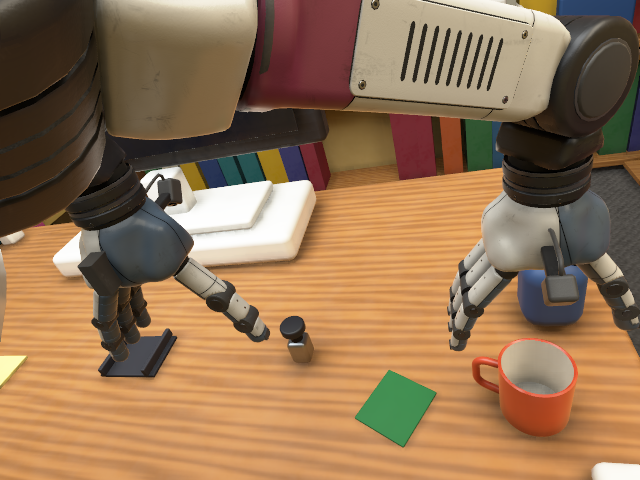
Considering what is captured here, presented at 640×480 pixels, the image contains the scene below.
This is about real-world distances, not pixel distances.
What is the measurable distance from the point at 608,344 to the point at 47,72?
0.754m

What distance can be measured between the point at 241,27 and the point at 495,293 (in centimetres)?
30.1

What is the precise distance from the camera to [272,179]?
8.941 feet

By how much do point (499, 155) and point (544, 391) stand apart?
201.0 cm

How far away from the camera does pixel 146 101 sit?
0.157 m

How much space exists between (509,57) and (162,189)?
0.330 meters

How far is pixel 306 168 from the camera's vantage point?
262.9 cm

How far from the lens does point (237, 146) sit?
1014 mm

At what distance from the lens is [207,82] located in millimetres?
158

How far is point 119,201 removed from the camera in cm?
31.8

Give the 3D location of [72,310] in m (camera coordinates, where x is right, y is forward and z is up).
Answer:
(-0.632, 1.067, -0.180)

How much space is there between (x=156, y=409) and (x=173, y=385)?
0.164 feet

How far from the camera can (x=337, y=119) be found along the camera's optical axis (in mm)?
2648

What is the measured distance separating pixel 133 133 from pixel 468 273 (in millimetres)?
319

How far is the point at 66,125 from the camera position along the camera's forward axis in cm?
13.3

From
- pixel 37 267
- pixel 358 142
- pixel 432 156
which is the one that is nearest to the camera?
pixel 37 267

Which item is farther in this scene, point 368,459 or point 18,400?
point 18,400

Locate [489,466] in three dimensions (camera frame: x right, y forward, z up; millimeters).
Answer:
(218, 537, -291)

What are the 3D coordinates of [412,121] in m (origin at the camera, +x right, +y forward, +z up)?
(0.514, 2.324, 0.659)

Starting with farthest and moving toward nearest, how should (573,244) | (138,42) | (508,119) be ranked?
(573,244)
(508,119)
(138,42)

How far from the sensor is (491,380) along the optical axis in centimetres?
63.1

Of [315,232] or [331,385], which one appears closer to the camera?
[331,385]
